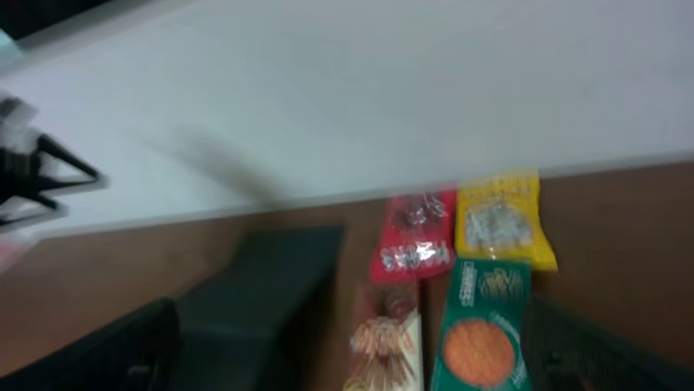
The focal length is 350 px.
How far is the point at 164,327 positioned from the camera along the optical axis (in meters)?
0.091

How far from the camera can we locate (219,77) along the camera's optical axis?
534 mm

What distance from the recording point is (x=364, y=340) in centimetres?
36.7

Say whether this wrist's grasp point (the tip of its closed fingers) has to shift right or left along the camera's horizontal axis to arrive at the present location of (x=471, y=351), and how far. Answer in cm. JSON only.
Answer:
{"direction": "right", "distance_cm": 11.2}

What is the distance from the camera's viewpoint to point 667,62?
1.308 ft

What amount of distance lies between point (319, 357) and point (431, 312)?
13.8 cm

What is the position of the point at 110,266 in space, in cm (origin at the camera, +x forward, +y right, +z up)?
(68.4, -45.8, -14.2)

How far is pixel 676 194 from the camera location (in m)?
0.415

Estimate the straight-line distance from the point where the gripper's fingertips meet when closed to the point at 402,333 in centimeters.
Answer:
29.2

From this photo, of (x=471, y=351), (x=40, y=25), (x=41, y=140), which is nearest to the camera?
(x=471, y=351)

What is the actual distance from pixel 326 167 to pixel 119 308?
0.415m

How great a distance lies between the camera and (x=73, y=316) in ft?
1.970

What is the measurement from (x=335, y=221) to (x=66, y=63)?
516 millimetres

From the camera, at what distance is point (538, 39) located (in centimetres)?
41.1

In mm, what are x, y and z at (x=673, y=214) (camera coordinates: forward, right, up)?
(396, 376, -23)

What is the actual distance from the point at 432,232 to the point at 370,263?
94mm

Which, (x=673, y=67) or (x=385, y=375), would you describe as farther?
(x=673, y=67)

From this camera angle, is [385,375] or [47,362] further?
[385,375]

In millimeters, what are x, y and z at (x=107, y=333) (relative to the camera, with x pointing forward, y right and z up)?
(73, -49, -29)

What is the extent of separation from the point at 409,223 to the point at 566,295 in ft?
0.641

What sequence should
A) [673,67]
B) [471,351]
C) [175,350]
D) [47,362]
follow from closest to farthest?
[47,362] < [175,350] < [471,351] < [673,67]

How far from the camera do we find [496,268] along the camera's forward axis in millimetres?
365

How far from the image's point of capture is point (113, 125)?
0.645 m

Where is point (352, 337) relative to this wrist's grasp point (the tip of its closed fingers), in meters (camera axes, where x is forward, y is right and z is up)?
(0.281, 0.010, -0.118)

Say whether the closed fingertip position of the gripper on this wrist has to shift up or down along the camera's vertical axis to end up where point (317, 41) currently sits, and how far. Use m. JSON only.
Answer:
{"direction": "up", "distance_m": 0.238}

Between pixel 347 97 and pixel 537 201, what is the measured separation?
0.293 metres

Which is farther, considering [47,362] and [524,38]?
[524,38]
